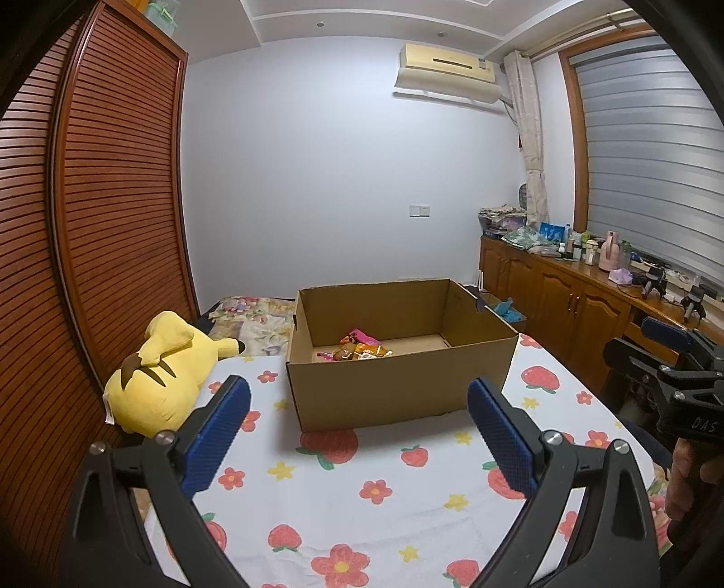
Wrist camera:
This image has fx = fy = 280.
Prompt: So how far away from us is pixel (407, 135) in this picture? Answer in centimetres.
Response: 175.4 centimetres.

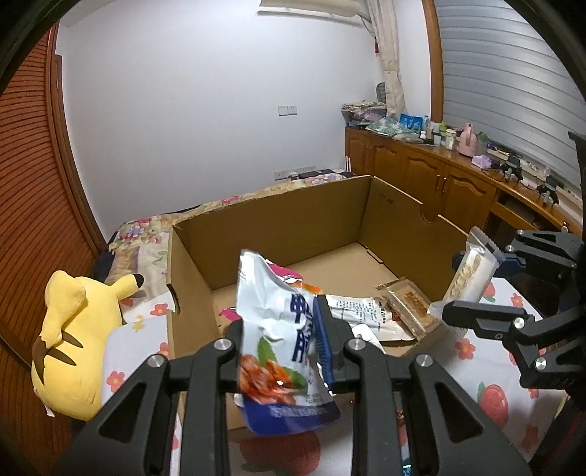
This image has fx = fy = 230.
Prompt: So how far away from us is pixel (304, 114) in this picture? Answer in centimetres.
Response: 166.2 centimetres.

